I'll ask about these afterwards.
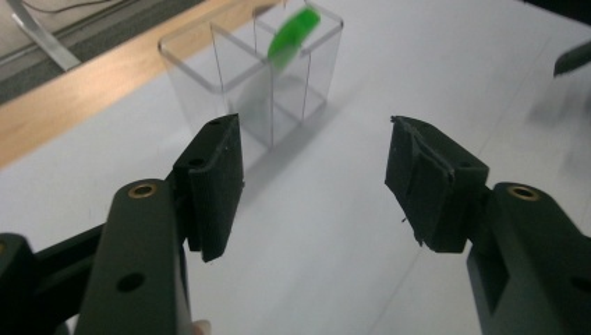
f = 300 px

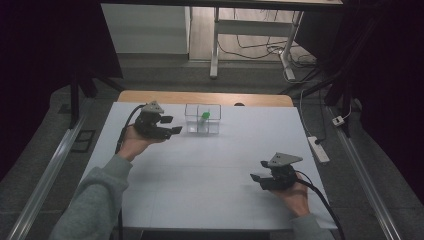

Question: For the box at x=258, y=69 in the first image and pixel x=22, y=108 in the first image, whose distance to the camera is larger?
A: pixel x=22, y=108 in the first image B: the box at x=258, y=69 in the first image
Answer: A

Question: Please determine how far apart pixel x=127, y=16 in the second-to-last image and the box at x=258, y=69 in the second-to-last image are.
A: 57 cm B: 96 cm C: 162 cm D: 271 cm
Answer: C

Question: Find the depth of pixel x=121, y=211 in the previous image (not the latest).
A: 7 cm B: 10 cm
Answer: A

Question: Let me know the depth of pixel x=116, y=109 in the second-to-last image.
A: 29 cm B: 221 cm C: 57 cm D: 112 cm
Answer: A

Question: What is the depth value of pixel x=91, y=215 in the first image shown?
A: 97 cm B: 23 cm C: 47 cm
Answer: B

